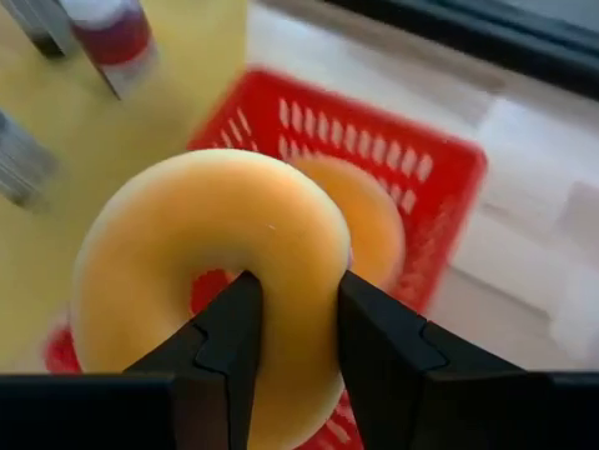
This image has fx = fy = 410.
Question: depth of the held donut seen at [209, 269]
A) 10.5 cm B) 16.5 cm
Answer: A

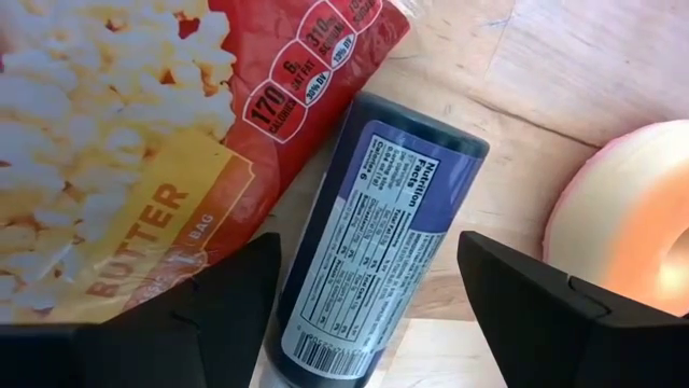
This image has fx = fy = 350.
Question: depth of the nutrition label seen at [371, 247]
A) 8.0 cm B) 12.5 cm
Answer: A

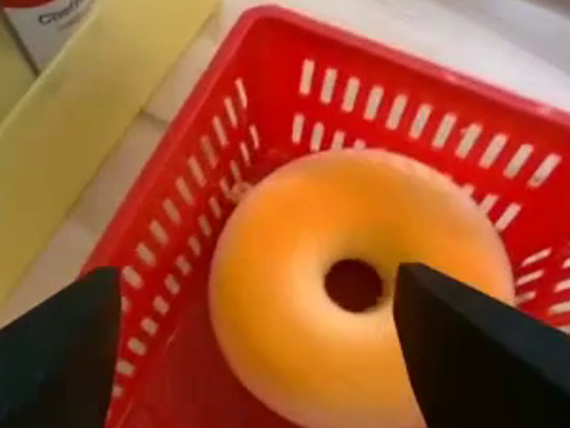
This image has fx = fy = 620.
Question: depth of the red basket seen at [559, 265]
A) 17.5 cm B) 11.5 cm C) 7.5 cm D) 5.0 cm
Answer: A

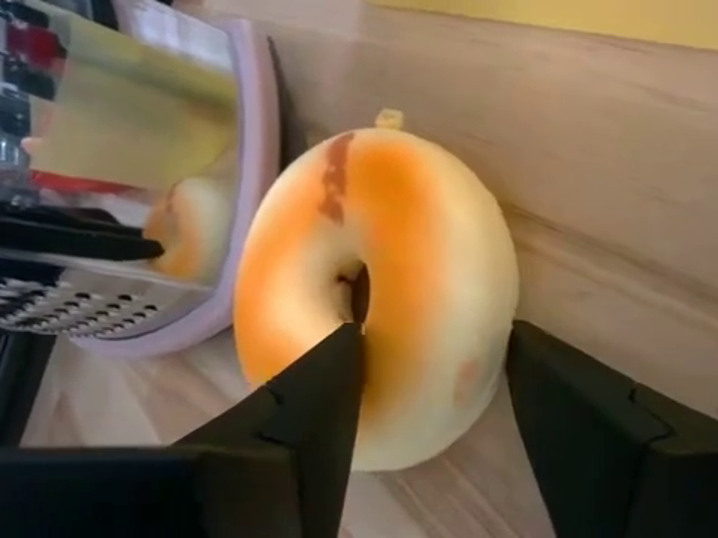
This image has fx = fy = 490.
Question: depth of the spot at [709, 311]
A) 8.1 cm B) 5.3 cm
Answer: A

